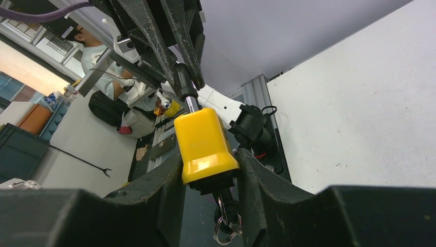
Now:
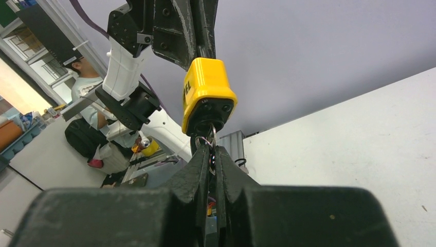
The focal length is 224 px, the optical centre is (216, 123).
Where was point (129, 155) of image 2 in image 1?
[153, 118]
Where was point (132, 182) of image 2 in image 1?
[162, 145]
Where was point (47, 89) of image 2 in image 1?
[59, 67]
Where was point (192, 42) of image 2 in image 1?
moved
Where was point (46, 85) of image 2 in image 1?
[57, 63]
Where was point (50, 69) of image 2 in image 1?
[55, 46]
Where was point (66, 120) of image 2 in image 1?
[84, 95]
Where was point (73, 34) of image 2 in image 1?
[60, 0]
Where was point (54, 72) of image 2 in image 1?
[61, 48]
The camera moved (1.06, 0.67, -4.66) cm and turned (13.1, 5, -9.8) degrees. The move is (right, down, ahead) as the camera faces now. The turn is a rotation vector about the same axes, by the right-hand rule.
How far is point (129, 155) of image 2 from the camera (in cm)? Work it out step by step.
In image 1: (153, 118)
Lens distortion: small
Without the rotation = (153, 118) rotated by (-13.1, -5, 9.8) degrees = (128, 157)
Parallax in y = 157 - 155 = 2 px, too small to triangulate
Depth ≈ 269.0 cm
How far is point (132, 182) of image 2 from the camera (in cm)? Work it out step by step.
In image 1: (162, 145)
Lens distortion: small
Without the rotation = (162, 145) rotated by (-13.1, -5, 9.8) degrees = (130, 188)
Parallax in y = 188 - 182 = 6 px, too small to triangulate
Depth ≈ 94.7 cm
